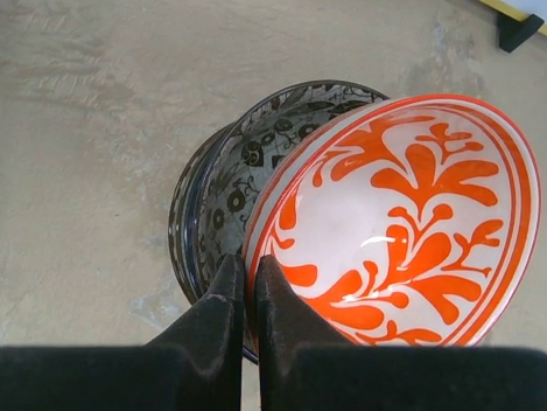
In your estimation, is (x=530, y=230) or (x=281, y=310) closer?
(x=281, y=310)

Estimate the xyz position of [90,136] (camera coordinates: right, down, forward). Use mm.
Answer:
(-99, -37, 244)

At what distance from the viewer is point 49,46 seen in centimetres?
23.5

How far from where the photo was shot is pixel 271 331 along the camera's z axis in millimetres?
85

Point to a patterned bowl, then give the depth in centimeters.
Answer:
(247, 169), 17.4 centimeters

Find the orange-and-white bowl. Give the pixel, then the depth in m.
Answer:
(399, 222), 0.177 m

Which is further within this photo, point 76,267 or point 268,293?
point 76,267

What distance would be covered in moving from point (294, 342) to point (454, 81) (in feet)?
1.078

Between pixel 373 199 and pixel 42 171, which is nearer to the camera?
pixel 373 199

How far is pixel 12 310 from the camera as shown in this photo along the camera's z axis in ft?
0.744

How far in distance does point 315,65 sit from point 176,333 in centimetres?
25.1

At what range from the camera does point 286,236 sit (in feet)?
0.511

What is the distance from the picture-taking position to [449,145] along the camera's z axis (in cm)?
16.6

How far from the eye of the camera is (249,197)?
0.569 ft

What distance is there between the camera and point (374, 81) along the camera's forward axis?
12.75 inches

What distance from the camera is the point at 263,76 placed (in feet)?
0.942

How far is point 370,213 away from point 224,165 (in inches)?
2.25

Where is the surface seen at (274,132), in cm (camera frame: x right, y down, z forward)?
(0.0, -2.8, 17.6)

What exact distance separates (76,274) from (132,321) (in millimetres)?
40
